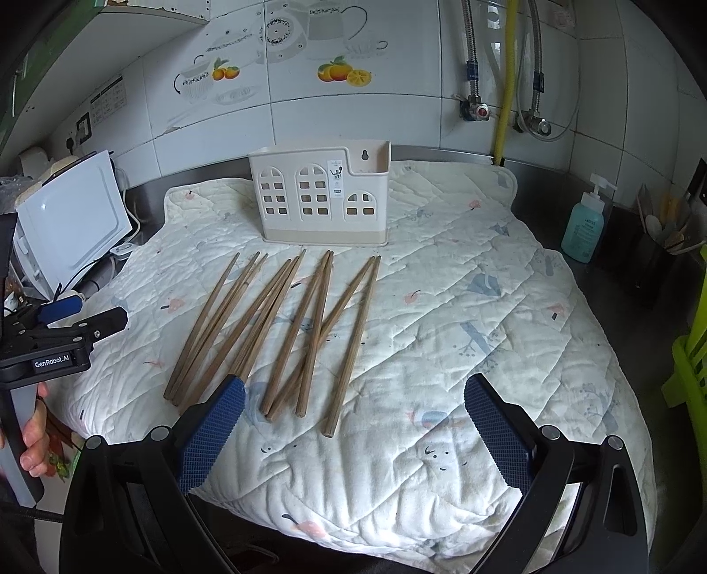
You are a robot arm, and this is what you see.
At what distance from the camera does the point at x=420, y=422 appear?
18 centimeters.
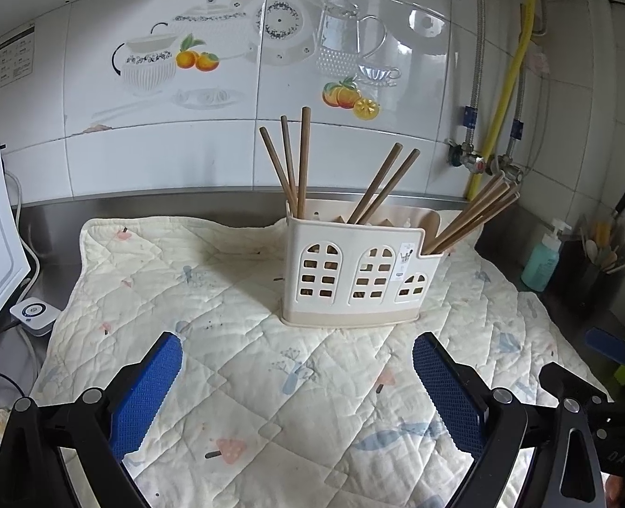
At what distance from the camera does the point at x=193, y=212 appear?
42 centimeters.
